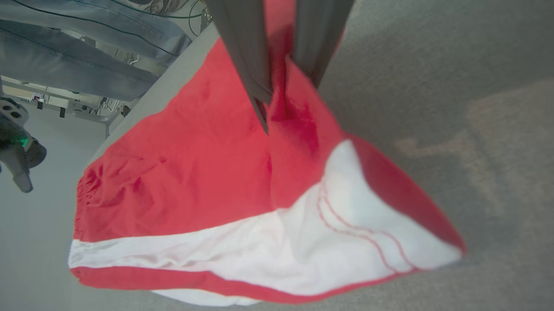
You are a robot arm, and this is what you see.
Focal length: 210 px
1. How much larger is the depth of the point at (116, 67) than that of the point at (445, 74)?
Something like 67.8 centimeters.
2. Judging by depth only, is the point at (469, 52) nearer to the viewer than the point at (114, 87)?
Yes
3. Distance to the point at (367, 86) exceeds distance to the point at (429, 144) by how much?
Looks like 2.2 centimeters.
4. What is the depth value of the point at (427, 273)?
10.6 centimeters, roughly.
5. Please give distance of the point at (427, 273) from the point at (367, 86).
Around 11.0 centimeters.
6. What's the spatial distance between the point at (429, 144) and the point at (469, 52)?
About 5.2 centimeters.
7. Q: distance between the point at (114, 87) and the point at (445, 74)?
It comes to 103.0 centimeters.
